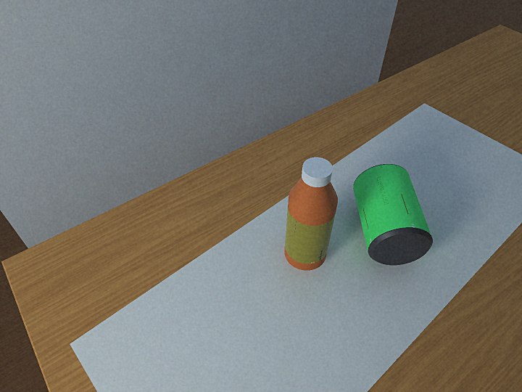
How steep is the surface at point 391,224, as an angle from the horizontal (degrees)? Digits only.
25
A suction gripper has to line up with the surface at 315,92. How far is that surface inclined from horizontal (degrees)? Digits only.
90
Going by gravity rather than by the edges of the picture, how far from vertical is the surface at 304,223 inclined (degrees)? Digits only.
0
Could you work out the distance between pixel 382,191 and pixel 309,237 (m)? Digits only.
0.114
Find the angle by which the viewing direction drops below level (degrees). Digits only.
48
